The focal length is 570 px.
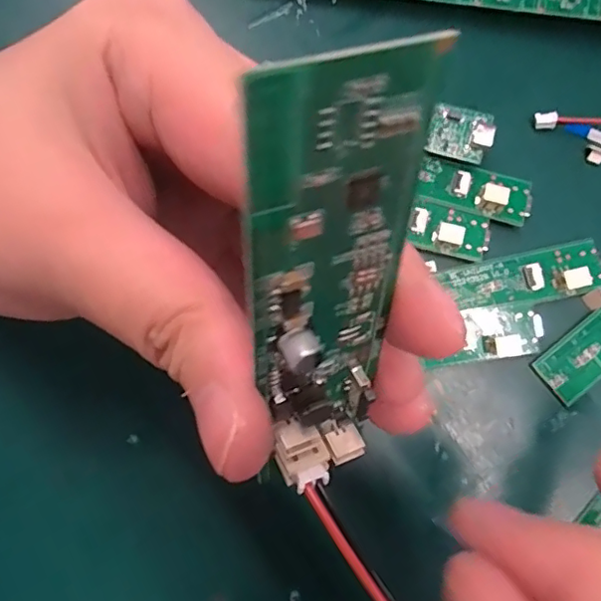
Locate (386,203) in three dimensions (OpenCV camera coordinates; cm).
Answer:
(1.0, -1.1, 6.7)

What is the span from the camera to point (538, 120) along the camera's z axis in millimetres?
199

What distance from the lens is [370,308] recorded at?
0.083 m

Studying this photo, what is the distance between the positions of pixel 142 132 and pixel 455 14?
0.501ft

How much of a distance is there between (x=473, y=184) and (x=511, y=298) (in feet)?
0.134

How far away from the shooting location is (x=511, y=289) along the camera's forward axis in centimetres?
19.0

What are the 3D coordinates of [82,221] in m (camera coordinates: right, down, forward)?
(-0.036, -0.013, 0.095)

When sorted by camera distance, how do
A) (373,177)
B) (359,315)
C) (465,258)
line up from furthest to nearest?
(465,258)
(359,315)
(373,177)

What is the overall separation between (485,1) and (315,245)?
0.580 feet

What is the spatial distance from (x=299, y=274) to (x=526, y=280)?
0.140 metres

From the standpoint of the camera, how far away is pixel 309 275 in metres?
0.071

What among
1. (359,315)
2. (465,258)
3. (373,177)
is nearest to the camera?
(373,177)

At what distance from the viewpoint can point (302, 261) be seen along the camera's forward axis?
0.068 meters

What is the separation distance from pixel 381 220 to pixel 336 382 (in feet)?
0.115

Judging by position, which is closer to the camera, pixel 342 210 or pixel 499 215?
pixel 342 210

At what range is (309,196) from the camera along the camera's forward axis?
61mm

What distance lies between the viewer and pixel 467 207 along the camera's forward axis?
192 millimetres

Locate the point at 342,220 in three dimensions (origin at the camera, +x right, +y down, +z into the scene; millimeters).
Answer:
(5, -9, 66)

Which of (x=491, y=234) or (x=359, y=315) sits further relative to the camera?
(x=491, y=234)

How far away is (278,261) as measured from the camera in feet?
0.218

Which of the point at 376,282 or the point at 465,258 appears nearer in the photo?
the point at 376,282

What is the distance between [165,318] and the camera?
0.090 m
